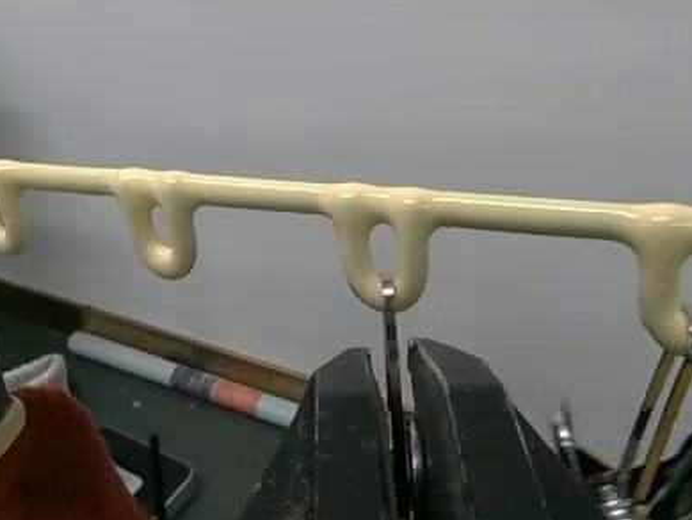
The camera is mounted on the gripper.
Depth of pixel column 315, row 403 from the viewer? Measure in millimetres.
80 millimetres or so.

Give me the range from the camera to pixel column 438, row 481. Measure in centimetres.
7.3 centimetres or so.

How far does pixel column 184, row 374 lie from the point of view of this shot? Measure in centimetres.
117.0 centimetres, roughly.

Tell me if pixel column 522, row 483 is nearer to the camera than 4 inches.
yes

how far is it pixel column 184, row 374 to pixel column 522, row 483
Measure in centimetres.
It comes to 115.4 centimetres.

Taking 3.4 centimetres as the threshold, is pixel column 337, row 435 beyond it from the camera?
yes

